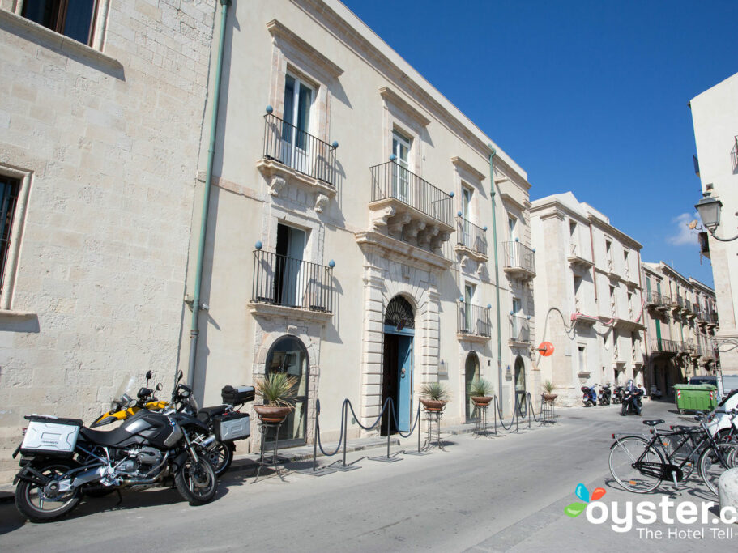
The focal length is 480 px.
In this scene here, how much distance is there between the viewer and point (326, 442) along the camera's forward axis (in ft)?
34.6

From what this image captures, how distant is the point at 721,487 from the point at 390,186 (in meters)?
10.0

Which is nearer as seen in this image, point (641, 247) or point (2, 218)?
point (2, 218)

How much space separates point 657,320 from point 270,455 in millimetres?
38081

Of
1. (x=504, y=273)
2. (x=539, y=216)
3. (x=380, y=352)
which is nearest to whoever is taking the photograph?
(x=380, y=352)

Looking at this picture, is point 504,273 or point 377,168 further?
point 504,273

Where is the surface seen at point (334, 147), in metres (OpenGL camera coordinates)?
(-0.80, 3.05, -11.46)

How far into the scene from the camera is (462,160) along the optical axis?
17.1 m

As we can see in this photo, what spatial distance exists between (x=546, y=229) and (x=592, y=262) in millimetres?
4107

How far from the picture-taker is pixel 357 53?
13.4m

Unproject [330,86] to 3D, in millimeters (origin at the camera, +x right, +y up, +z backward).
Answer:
(-961, 4835, -12279)

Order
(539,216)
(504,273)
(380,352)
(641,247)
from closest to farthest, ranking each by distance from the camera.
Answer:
(380,352) < (504,273) < (539,216) < (641,247)

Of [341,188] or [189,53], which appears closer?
[189,53]

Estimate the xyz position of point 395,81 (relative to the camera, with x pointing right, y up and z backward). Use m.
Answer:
(0.83, 5.99, -14.78)

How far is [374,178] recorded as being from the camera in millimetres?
13234

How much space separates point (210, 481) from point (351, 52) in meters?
11.3

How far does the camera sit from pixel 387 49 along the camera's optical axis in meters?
14.5

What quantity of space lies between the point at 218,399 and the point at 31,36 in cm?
636

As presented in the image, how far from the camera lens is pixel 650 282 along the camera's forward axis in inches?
1509

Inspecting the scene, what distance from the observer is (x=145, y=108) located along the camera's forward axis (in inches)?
331

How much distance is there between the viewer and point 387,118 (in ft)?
46.3

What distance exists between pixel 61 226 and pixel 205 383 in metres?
3.39

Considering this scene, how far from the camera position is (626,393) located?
2127 cm
